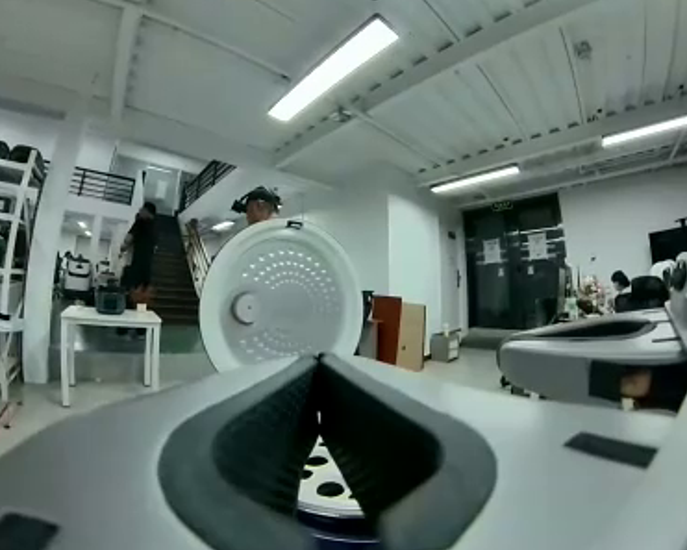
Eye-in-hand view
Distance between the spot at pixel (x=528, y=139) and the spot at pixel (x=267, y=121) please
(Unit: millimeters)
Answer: 3222 mm
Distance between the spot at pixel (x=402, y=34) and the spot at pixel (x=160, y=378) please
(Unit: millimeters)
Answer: 3815 mm
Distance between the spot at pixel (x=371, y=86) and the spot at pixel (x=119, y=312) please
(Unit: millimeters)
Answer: 2990 mm
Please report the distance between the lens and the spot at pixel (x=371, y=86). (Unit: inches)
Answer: 83.9 in
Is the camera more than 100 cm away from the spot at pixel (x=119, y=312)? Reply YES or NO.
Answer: YES
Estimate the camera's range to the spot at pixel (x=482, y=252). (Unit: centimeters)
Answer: 505.6 cm
